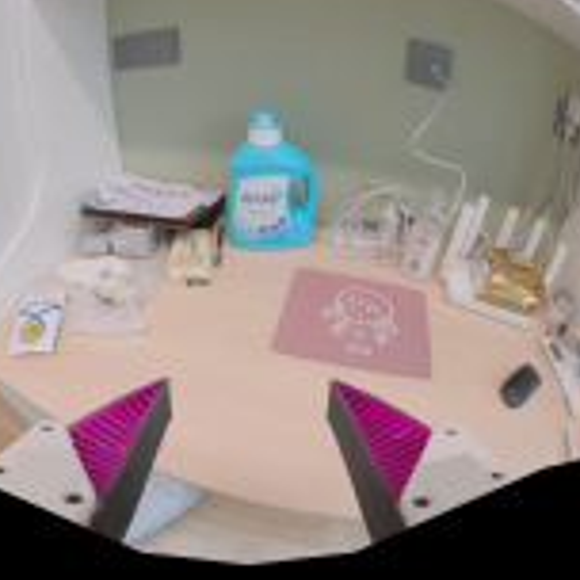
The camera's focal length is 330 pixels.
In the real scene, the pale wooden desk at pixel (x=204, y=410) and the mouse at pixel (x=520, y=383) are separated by 510 millimeters, point to point.
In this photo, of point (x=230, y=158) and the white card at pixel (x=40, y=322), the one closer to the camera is the white card at pixel (x=40, y=322).
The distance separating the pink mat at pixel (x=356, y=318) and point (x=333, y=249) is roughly 197 millimeters.
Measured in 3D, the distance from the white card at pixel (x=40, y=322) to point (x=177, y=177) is 475 millimeters.
